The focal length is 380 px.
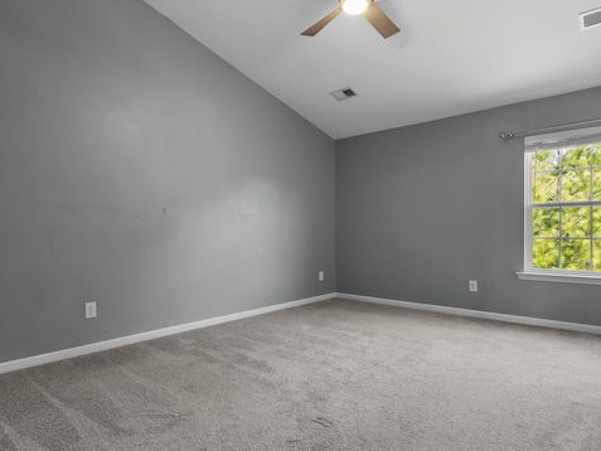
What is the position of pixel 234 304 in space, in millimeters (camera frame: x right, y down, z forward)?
(-752, 908, 4372)

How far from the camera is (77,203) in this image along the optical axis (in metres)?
3.20

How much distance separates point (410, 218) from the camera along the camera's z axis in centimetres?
499

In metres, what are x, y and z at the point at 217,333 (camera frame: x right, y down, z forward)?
(-0.83, 1.08, 3.79)

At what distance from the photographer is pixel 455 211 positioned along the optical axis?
15.1 feet

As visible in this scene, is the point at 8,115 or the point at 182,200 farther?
the point at 182,200

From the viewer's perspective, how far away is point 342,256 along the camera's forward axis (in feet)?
18.8

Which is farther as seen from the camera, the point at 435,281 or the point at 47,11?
the point at 435,281

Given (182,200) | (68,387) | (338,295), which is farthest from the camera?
(338,295)

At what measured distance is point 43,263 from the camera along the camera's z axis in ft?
9.83

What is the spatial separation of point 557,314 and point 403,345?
1.84 m

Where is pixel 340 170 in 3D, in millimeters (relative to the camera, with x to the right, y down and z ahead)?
(609, -821, 5768)

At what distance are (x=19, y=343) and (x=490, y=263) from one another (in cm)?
453

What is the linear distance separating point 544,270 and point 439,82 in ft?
7.51

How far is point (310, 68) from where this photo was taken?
4252 millimetres

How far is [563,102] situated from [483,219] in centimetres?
140

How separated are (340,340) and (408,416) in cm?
148

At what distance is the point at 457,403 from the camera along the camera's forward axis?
2.18m

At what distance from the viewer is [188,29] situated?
13.0ft

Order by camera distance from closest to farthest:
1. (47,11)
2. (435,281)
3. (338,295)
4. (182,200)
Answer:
(47,11)
(182,200)
(435,281)
(338,295)

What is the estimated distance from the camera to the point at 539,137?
4046 mm

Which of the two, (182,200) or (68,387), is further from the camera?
(182,200)

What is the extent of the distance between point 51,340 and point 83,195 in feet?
3.91
